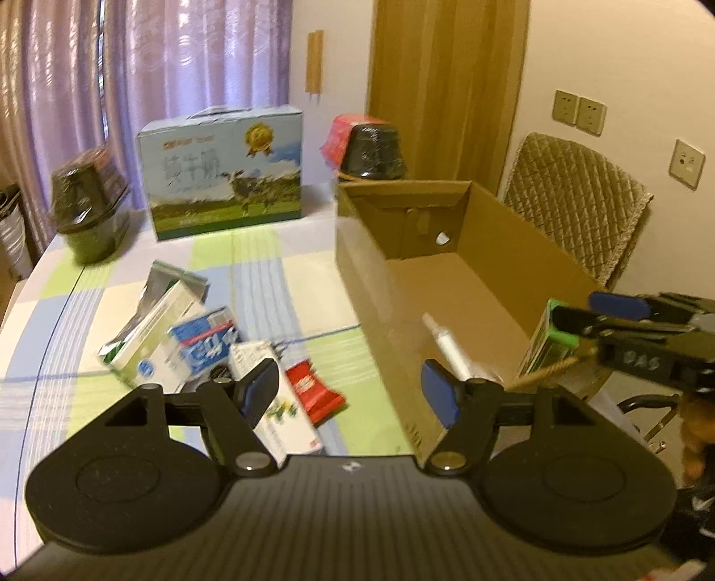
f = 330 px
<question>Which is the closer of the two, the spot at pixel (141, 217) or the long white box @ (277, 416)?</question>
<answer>It looks like the long white box @ (277, 416) is nearer.</answer>
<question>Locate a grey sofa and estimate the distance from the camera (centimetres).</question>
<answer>I can't tell, because I don't see any grey sofa.</answer>
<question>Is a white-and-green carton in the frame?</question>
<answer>yes</answer>
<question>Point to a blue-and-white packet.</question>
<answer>(208, 342)</answer>
